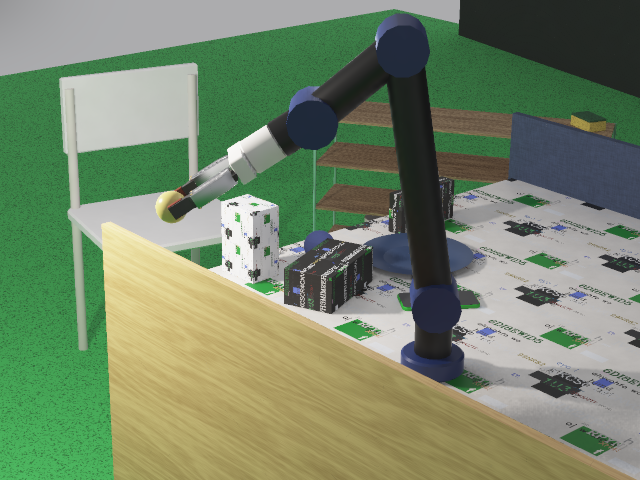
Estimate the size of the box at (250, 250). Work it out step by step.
Real span ≈ 17.9 cm
Edge pixels: (250, 195), (250, 282)
Span in the image = 282 − 195 = 87 px
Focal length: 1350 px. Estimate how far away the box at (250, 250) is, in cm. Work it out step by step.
Depth = focal length × real span / span in the image = 1350 × 17.9 / 87 = 277.8 cm
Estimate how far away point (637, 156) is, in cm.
309.9
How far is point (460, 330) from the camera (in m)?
2.551
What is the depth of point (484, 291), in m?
2.728
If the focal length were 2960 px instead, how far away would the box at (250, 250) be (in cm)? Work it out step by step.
Depth = focal length × real span / span in the image = 2960 × 17.9 / 87 = 609.0 cm
